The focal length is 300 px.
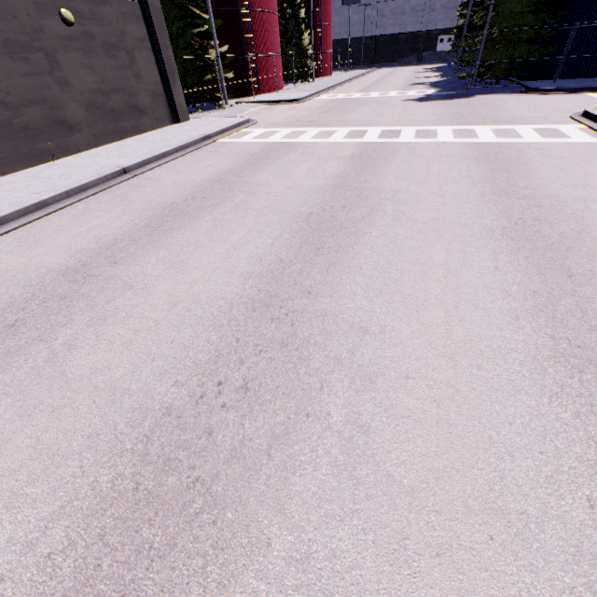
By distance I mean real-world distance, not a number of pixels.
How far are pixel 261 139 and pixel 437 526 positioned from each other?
14395 millimetres

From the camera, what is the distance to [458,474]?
243cm

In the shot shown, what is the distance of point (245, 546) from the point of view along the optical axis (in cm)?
216

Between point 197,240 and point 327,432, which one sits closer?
point 327,432

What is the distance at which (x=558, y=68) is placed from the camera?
19578 mm

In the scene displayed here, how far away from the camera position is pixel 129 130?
14211 mm

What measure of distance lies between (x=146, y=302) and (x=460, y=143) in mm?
11428

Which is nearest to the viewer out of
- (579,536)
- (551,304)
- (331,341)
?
(579,536)

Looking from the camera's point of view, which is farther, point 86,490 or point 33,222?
point 33,222

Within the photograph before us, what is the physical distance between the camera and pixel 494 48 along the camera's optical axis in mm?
20984

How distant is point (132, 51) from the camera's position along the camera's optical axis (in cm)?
1378

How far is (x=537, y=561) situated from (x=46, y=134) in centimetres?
1623

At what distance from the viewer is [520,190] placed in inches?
271

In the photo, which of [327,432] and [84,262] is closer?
[327,432]

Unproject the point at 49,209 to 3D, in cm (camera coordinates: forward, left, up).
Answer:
(780, 650, 233)

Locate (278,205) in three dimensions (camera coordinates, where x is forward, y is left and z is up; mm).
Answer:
(7148, 480, 2223)

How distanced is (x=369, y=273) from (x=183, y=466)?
3.52 m

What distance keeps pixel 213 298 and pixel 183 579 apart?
3.15 metres

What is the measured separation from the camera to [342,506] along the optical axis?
2.31 m

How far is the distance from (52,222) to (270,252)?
587 cm

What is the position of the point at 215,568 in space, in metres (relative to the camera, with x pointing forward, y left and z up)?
(2.08, 0.58, -1.88)

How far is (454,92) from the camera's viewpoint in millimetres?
21531

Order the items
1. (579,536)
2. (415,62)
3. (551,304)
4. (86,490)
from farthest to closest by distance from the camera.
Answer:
(415,62), (551,304), (86,490), (579,536)
